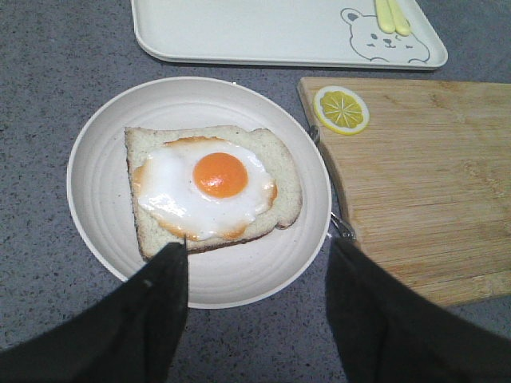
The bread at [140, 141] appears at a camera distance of 30.2 centimetres.
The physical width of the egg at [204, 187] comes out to 8.8 centimetres.
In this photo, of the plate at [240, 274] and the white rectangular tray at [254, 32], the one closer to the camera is the plate.
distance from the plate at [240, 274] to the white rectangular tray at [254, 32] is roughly 27.3 centimetres
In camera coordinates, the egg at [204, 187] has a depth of 29.2 centimetres.
